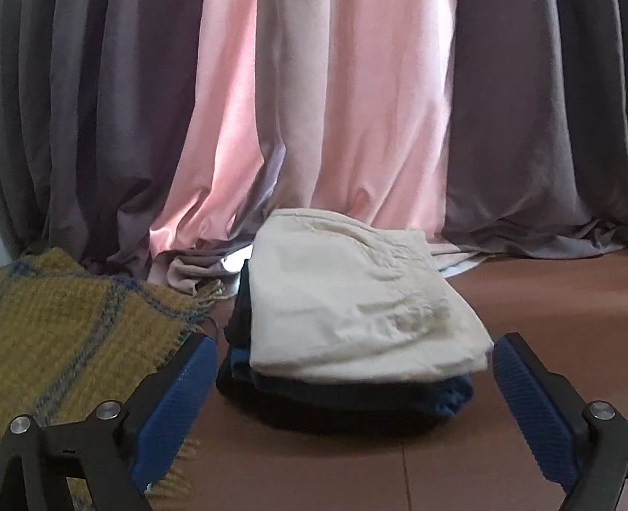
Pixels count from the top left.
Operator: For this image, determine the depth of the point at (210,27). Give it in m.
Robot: 0.470 m.
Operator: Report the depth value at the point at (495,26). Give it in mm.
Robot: 433 mm.
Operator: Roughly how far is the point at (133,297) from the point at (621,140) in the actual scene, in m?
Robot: 0.927 m.
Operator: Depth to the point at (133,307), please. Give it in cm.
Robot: 52.9 cm.
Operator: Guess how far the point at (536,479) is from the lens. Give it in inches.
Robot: 10.9 in.
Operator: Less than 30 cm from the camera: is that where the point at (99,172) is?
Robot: No.
